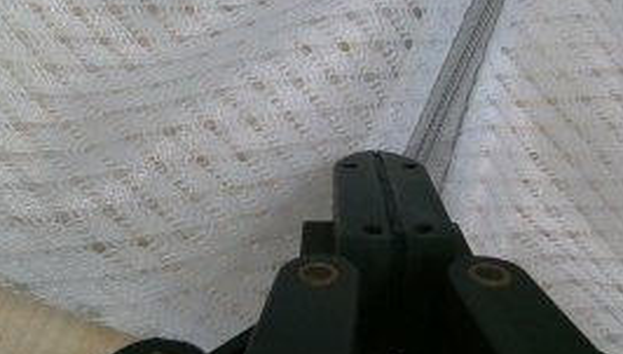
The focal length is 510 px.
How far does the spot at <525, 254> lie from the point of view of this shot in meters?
0.113

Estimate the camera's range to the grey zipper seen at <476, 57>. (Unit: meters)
0.118

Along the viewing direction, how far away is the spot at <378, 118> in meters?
0.111

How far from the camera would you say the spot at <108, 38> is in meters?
0.103

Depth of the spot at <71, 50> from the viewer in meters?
0.101

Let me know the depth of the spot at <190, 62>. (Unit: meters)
0.105

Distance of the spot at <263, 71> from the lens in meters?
0.107

